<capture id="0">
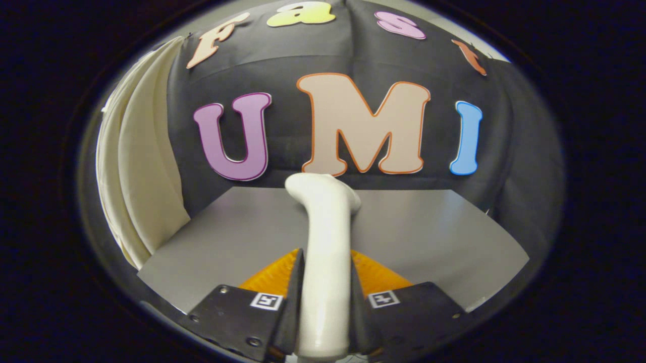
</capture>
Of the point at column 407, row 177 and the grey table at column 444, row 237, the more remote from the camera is the point at column 407, row 177.
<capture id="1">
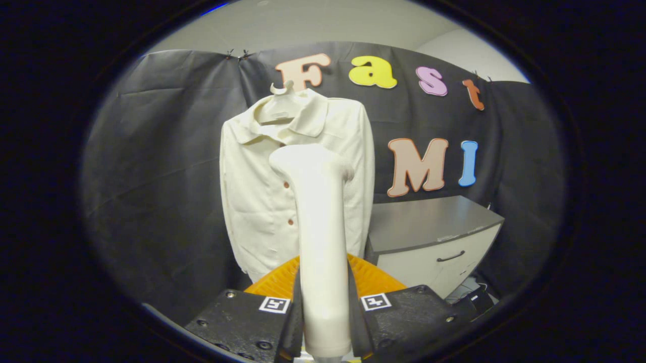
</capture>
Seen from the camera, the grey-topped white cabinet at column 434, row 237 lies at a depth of 35.9cm.
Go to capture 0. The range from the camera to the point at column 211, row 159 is 44.5cm.
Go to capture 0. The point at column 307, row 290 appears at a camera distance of 9.0cm.
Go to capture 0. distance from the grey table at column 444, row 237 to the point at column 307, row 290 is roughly 19.0cm
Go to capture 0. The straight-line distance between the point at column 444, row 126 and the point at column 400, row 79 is 20.5cm.
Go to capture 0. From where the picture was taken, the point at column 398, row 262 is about 14.4cm away.
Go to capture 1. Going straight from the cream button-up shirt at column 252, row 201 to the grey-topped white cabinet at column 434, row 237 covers 49.2cm.
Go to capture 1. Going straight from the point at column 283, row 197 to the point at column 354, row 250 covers 22.8cm.
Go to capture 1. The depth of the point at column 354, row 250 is 38.1cm.
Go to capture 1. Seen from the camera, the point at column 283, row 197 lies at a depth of 38.1cm.
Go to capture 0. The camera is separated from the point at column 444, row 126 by 37.1cm.
